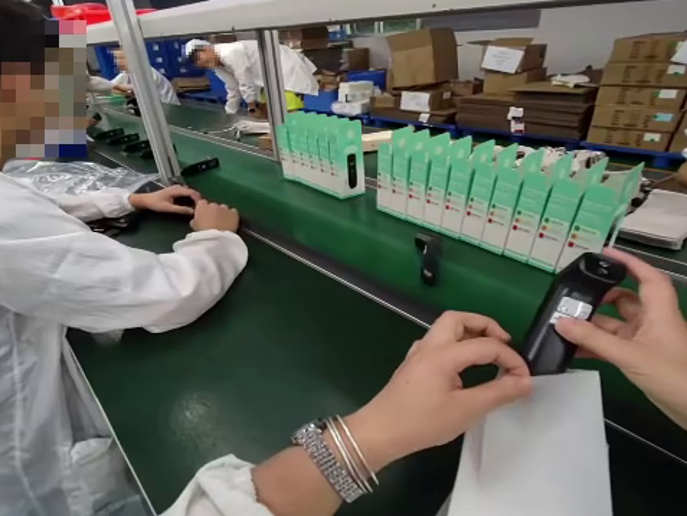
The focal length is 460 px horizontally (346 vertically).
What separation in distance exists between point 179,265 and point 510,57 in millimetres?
3849

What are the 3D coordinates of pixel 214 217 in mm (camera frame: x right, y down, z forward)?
(-238, -98, 814)

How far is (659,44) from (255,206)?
3.043 meters

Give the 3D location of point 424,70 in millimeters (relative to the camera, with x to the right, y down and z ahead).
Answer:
(791, -2443, 4245)

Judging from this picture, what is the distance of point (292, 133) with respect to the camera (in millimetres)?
1020

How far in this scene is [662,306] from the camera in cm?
35.5

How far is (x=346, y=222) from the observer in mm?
1049

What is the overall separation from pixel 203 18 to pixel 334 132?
1.210 feet

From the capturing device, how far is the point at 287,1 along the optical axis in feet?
1.650

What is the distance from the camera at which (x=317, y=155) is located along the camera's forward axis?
0.990 metres

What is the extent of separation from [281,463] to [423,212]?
24.71 inches

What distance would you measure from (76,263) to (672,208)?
94.7cm

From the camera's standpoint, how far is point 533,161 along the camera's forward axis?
0.680 meters

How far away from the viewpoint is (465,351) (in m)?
0.348

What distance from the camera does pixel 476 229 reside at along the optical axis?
30.45 inches

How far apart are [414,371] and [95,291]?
0.372 m

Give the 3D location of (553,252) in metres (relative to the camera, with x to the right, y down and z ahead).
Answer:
(0.304, -0.015, 0.698)

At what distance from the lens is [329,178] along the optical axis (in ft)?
3.239
